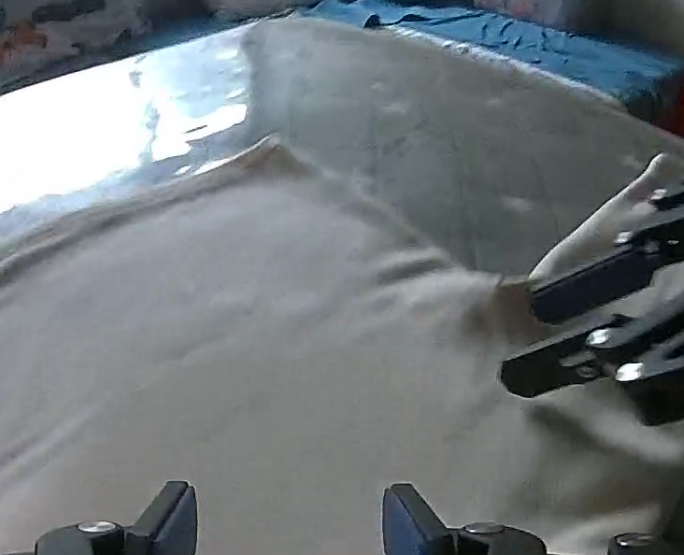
is the surface at x=391, y=424 closer than 0.39 meters to the camera
Yes or no? Answer: yes
How far off is the surface at x=196, y=21 from whoever took this picture? I need it in m. Answer: 2.078
From the camera's point of view, is the surface at x=550, y=250 or the surface at x=128, y=496 farther away? Answer: surface at x=550, y=250
How far apart, point to point, are the surface at x=58, y=386 and the surface at x=550, y=250? I need it in m. Answer: 0.238
If I'm looking through this camera, how far away is the surface at x=58, y=386? I need it in m. Answer: 0.261
